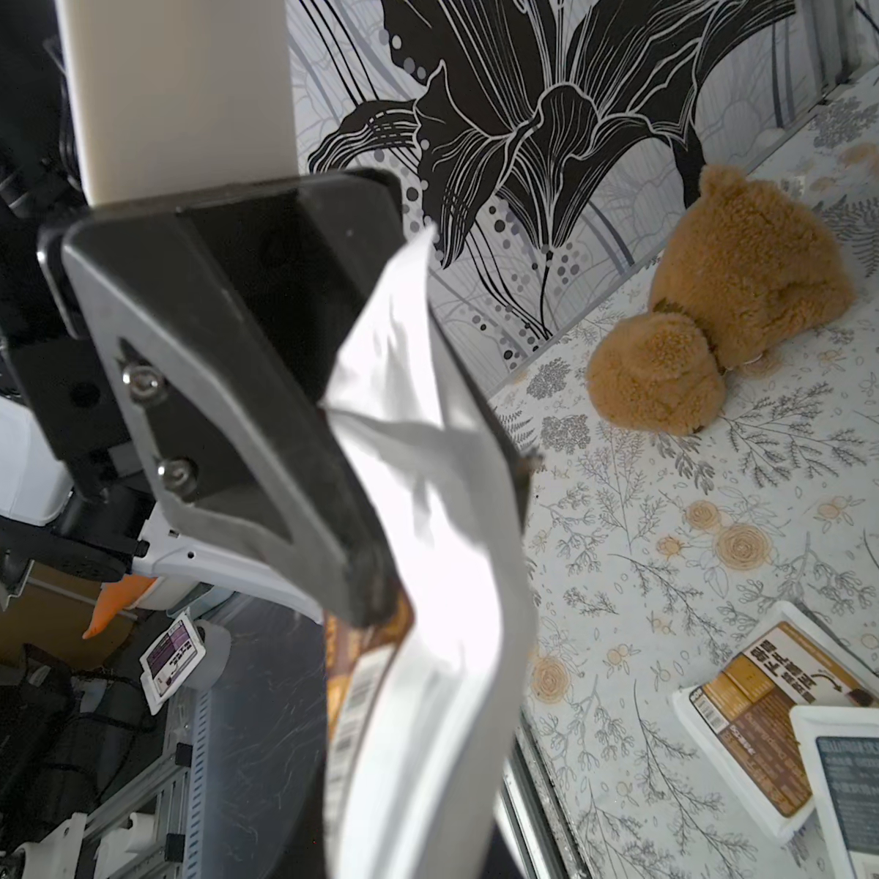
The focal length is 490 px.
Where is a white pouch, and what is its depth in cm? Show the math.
Position in the image: (791, 666)
Opposite edges: (722, 776), (843, 649)
Span in the image = sqrt((843 - 722)^2 + (776 - 649)^2) = 175 px
Actual span: about 11.8 cm
Distance from the camera = focal length * actual span / span in the image = 490 * 11.8 / 175 = 33.0 cm
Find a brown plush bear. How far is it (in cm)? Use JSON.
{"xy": [752, 282], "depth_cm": 43.3}
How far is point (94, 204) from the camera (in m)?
0.10
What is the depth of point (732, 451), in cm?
46.3
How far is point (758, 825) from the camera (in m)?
0.34
